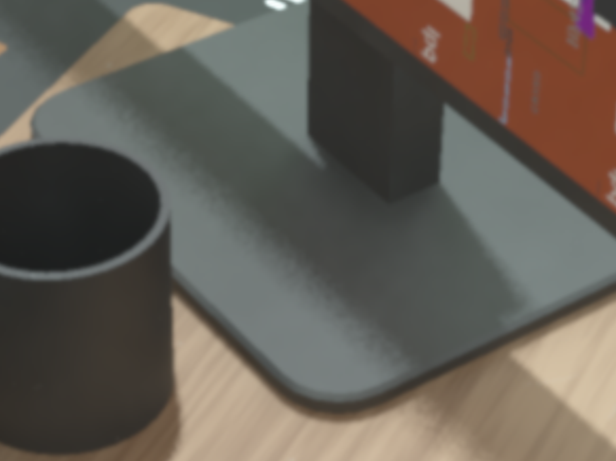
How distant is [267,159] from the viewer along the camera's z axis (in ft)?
3.17

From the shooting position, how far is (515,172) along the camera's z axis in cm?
96.2

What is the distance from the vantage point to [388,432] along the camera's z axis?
0.86 metres

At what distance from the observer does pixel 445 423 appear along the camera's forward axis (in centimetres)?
86.5

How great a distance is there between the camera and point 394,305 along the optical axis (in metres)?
0.90

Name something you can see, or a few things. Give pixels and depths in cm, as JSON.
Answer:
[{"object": "mug", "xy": [53, 328], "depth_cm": 81.3}]

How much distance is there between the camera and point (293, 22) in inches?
41.04
